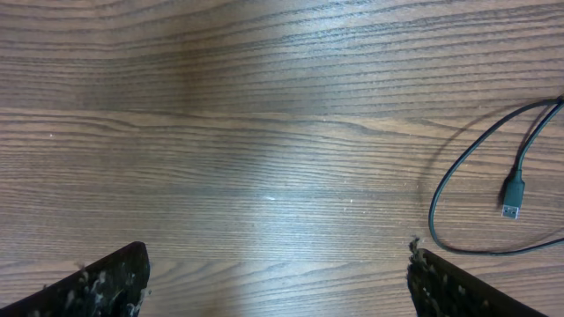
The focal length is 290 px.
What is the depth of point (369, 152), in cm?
26.1
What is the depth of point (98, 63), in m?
0.22
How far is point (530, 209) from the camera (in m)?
0.29
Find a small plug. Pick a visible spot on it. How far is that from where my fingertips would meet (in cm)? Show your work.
Where the fingertips would meet: pixel (280, 260), depth ≈ 9.5 cm
Small plug: pixel (515, 184), depth ≈ 27.1 cm
Ahead = object depth - fingertip depth = 27.1 - 9.5 = 17.6 cm
Right of the fingertips ≈ 22.3 cm
Down from the fingertips ≈ -0.9 cm
Distance = sqrt(ahead^2 + right^2 + down^2) = sqrt(17.6^2 + 22.3^2 + (-0.9)^2) = 28.4 cm
